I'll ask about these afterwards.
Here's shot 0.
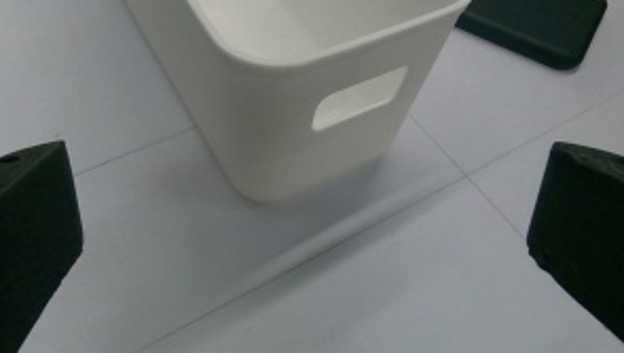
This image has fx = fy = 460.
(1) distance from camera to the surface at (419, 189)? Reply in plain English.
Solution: The camera sees the surface at (419, 189) at a depth of 23.2 centimeters.
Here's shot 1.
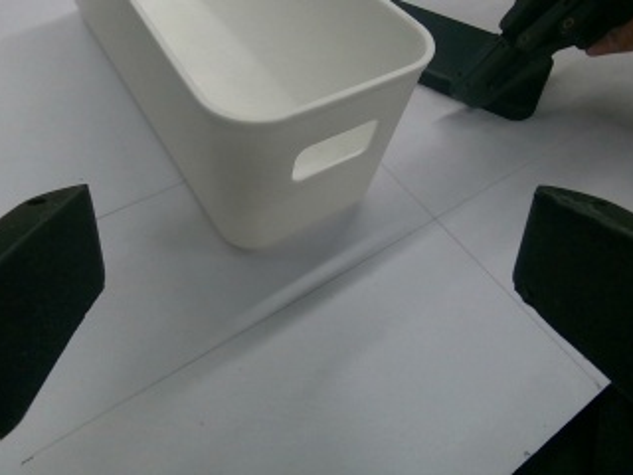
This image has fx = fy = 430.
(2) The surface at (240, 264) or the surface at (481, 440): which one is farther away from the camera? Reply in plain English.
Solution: Comparing how far the surface at (240, 264) and the surface at (481, 440) are from the camera, the farther is the surface at (240, 264).
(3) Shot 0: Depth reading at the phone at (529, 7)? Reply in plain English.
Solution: The phone at (529, 7) lies at roughly 30.6 centimeters from the camera.
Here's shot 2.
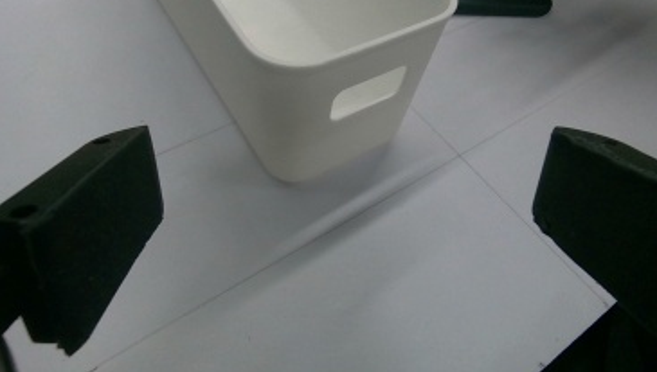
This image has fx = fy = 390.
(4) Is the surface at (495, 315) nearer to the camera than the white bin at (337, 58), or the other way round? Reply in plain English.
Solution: Of the surface at (495, 315) and the white bin at (337, 58), the one nearer the lens is the white bin at (337, 58).
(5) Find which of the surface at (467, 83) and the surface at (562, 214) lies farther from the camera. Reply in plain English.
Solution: Ranking the surface at (467, 83) and the surface at (562, 214) by depth, the farther comes out as the surface at (467, 83).
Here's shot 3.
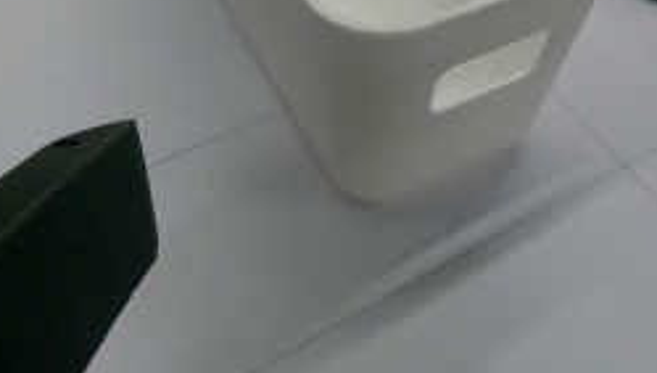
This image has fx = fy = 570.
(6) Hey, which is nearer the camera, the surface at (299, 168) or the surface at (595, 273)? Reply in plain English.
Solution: Of the surface at (299, 168) and the surface at (595, 273), nearest the camera position is the surface at (595, 273).
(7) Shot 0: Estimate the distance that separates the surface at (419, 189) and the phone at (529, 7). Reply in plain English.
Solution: Going straight from the surface at (419, 189) to the phone at (529, 7) covers 15.9 centimeters.
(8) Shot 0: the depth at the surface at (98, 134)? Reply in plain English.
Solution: The camera sees the surface at (98, 134) at a depth of 23.0 centimeters.
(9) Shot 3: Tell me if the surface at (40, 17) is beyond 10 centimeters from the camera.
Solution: Yes.
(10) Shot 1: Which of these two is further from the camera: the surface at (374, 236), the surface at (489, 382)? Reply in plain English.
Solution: Comparing the surface at (489, 382) and the surface at (374, 236), the more distant object is the surface at (374, 236).
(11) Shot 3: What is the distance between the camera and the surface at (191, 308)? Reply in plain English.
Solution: The camera sees the surface at (191, 308) at a depth of 20.1 centimeters.
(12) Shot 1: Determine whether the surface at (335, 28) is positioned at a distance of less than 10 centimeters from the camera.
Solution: No.
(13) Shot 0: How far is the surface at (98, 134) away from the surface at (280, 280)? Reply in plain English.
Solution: Between the surface at (98, 134) and the surface at (280, 280), the distance is 12.2 centimeters.
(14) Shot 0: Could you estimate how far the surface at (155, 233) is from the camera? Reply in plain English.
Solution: The surface at (155, 233) lies at roughly 20.3 centimeters from the camera.
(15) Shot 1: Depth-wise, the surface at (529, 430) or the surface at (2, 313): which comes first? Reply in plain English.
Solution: Between the surface at (529, 430) and the surface at (2, 313), the one more in the foreground is the surface at (2, 313).
